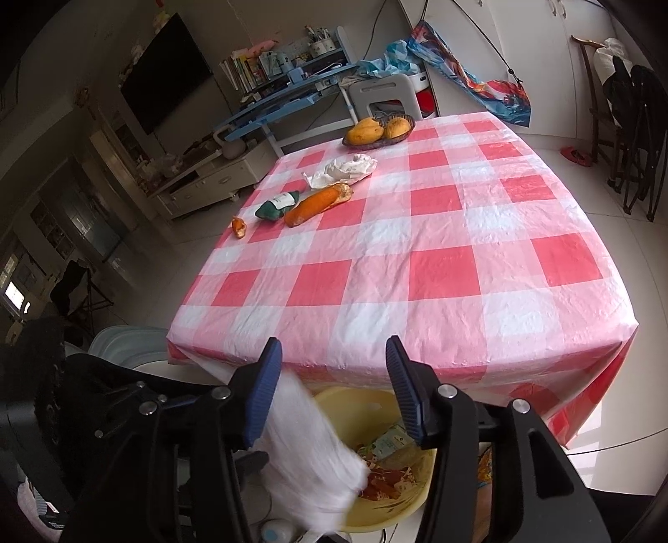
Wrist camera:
* **the surface at (428, 175) distance from the surface at (208, 261) (centimetres):** 33.6
* **depth at the surface at (220, 459) (centimetres):** 4.8
* **distance camera to the surface at (208, 261) (centimetres):** 35.9
* **the surface at (142, 184) / the surface at (495, 297) distance (centimetres):** 312.9
* **the surface at (428, 175) depth estimate (centimetres):** 29.3
* **deeper of the surface at (495, 297) and the surface at (512, 214):** surface at (512, 214)
* **depth gap the surface at (142, 184) vs the surface at (269, 306) (centimetres):** 185.0
* **d(the surface at (269, 306), the surface at (220, 459)) (centimetres):** 20.0
